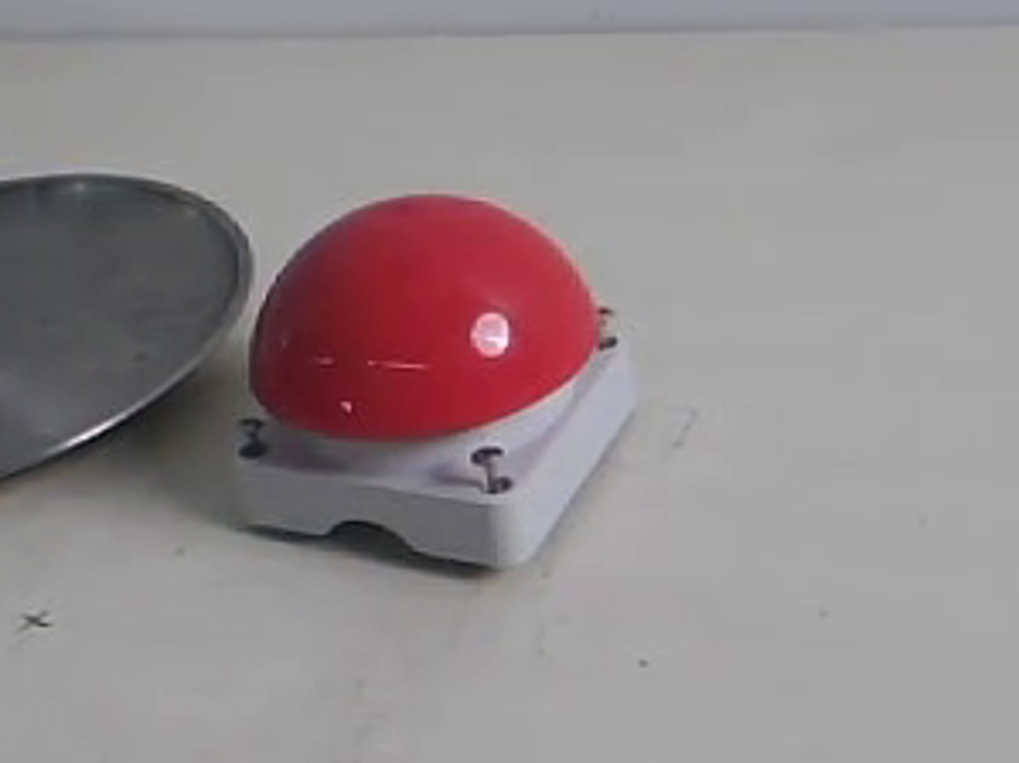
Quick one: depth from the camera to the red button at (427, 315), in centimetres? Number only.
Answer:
42
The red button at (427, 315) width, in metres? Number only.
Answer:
0.09
